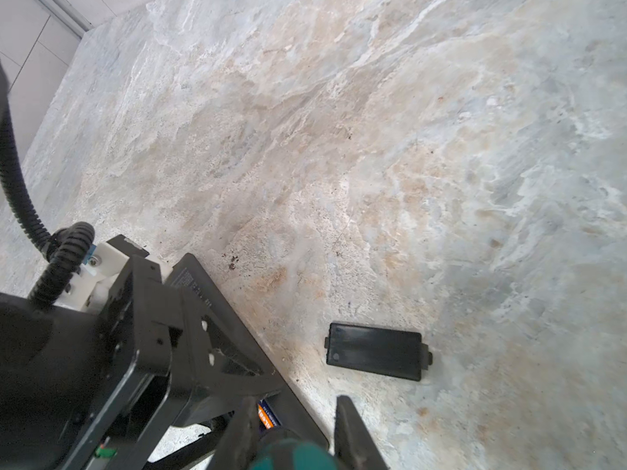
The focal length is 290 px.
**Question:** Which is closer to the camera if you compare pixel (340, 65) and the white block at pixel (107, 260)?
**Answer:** The closer one is the white block at pixel (107, 260).

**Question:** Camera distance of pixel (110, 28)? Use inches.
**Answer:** Pixel (110, 28) sits about 20.0in away.

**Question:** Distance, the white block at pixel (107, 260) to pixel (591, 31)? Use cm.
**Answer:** 31.3cm

